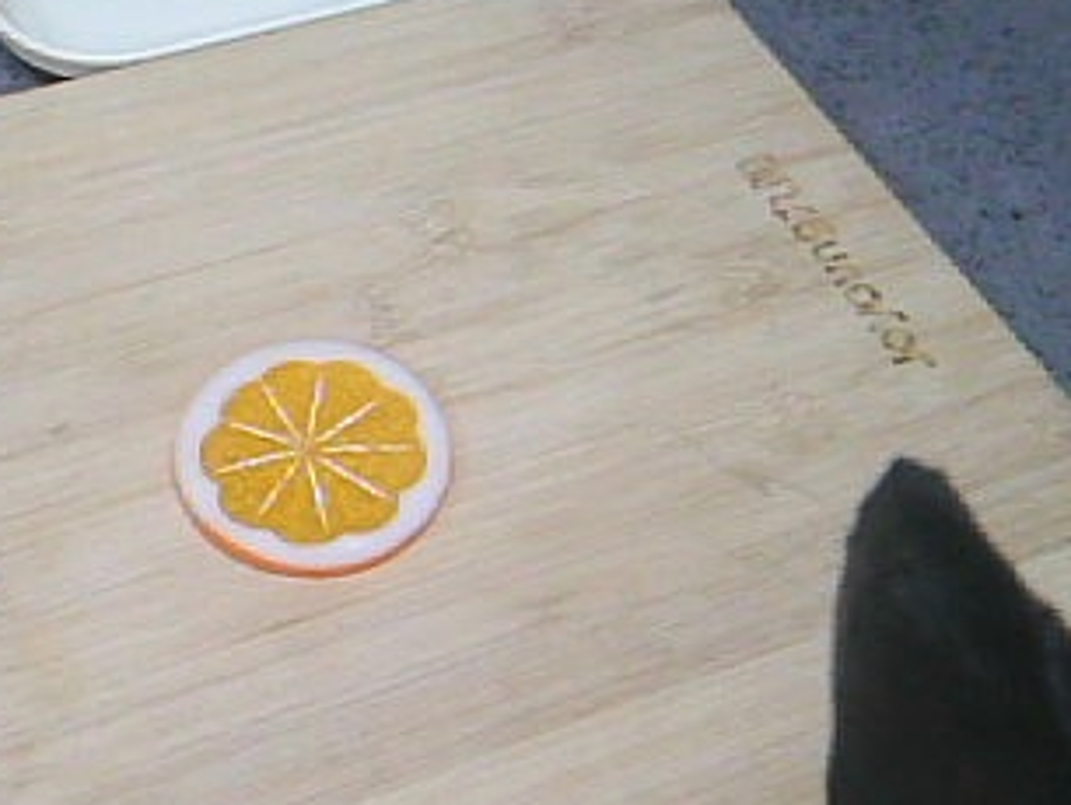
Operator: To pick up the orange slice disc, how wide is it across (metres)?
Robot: 0.056 m.
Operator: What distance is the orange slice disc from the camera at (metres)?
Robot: 0.352 m.
